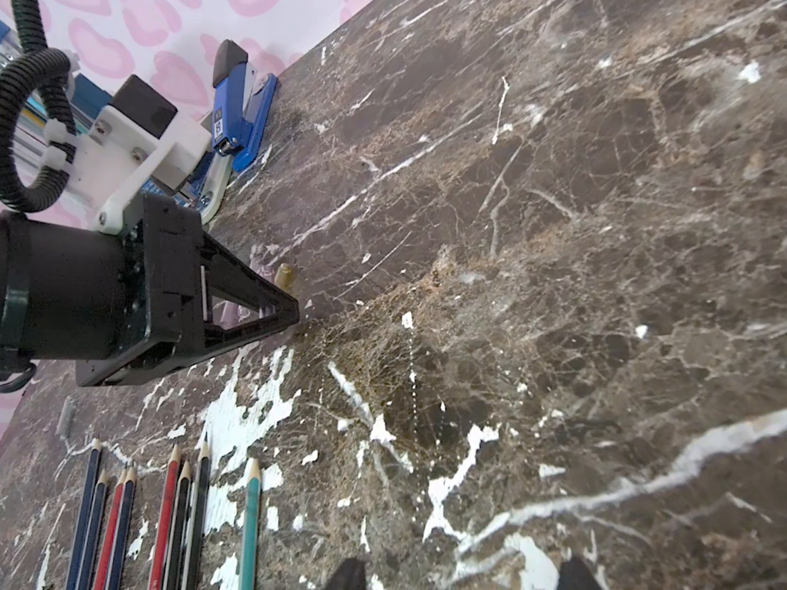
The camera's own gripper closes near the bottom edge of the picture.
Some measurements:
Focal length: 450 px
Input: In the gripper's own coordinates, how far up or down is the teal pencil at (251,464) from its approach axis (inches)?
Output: down 4in
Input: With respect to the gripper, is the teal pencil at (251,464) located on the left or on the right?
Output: left
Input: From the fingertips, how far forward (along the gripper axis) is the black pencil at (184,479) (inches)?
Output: 6in
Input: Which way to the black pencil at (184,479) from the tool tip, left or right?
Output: left
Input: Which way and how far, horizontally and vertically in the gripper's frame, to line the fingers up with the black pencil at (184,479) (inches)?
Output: left 7in and down 5in
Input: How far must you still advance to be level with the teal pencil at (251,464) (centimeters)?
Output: 14cm
